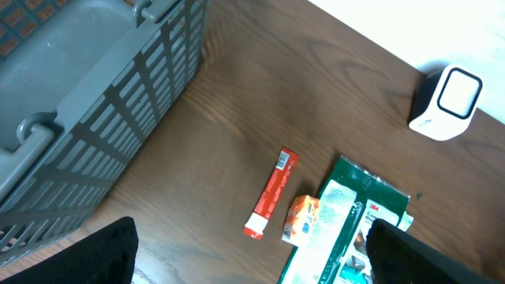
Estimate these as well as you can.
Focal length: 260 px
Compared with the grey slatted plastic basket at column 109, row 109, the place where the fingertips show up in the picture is lower.
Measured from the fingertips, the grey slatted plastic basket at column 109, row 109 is 18 cm away.
